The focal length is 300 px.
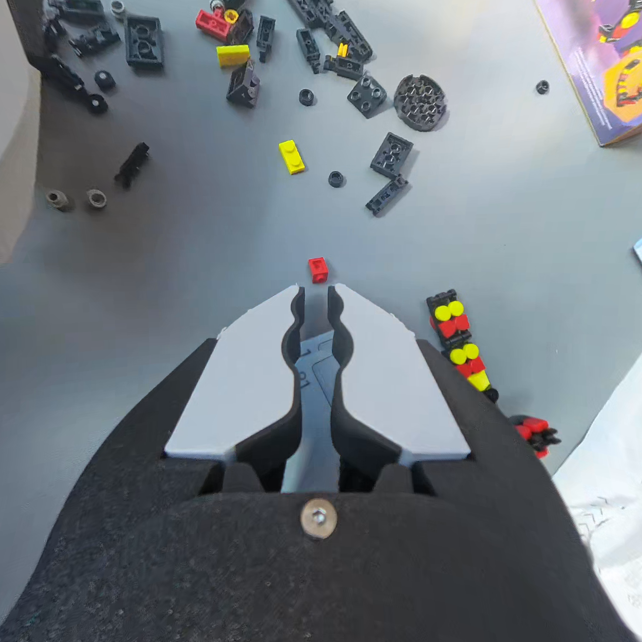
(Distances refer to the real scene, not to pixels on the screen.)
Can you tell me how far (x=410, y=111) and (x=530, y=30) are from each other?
117 millimetres

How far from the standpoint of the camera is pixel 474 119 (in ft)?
0.593

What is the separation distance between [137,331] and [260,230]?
76 mm

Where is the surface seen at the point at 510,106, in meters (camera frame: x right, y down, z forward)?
(0.121, -0.137, 0.187)

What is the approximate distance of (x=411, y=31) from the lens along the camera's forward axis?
0.176 metres

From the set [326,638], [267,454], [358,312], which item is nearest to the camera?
[326,638]

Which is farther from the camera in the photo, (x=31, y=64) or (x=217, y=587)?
(x=31, y=64)

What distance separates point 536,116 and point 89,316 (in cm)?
28.2

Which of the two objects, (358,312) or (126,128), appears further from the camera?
(126,128)

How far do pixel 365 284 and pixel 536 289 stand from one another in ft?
0.358

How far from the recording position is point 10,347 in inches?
4.98

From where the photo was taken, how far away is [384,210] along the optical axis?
16.5 centimetres

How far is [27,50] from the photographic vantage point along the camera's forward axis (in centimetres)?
7.5

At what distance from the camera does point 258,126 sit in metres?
0.154

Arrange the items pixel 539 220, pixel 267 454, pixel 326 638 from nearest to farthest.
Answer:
pixel 326 638, pixel 267 454, pixel 539 220

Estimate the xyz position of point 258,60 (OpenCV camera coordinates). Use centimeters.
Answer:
(-3.4, -14.2, 15.6)

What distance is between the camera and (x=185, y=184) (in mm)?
145

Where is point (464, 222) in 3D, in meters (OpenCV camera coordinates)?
(0.085, -0.059, 0.175)

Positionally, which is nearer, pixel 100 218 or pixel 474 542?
pixel 474 542

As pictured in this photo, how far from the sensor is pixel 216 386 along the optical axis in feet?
0.256

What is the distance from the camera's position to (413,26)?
0.578 feet

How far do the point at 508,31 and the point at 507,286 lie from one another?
170mm

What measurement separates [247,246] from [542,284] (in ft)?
0.580
